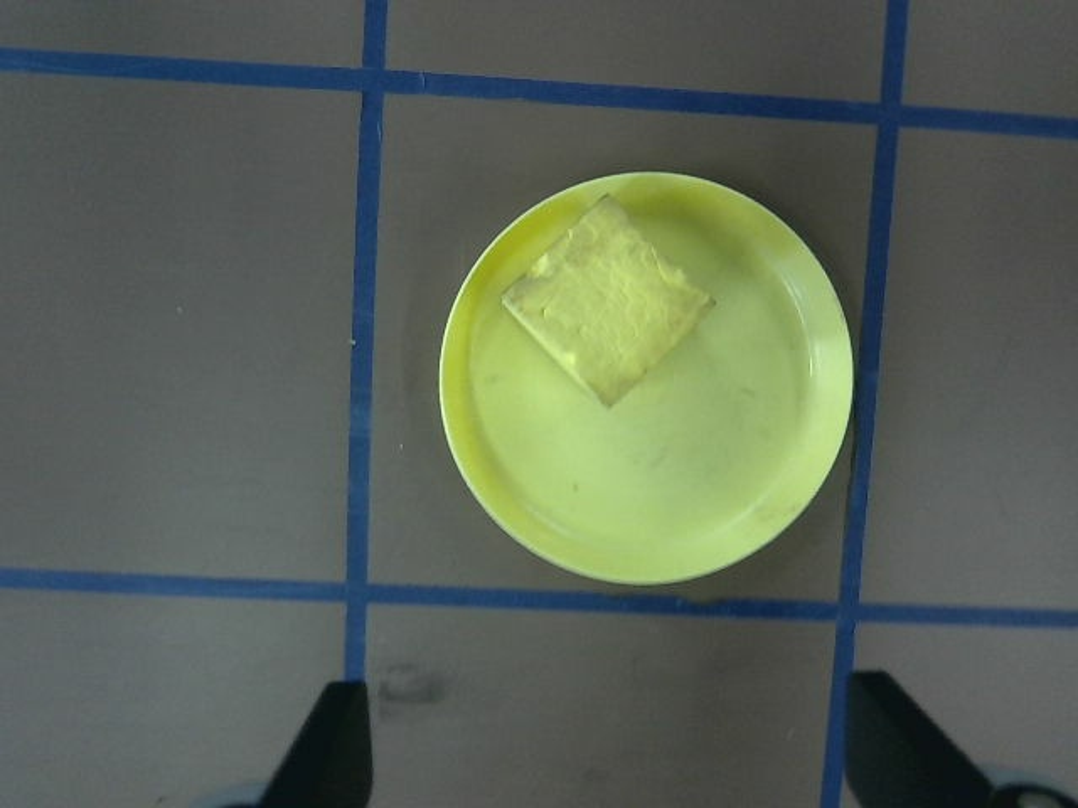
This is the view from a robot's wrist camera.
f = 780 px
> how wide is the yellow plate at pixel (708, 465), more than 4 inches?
Yes.
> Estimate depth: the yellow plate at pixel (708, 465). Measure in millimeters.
It's roughly 362 millimeters from the lens.
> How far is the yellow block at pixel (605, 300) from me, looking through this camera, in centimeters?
Depth: 33.2 centimeters.
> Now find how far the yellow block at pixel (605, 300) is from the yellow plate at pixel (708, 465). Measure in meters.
Around 0.093 meters, point to point.
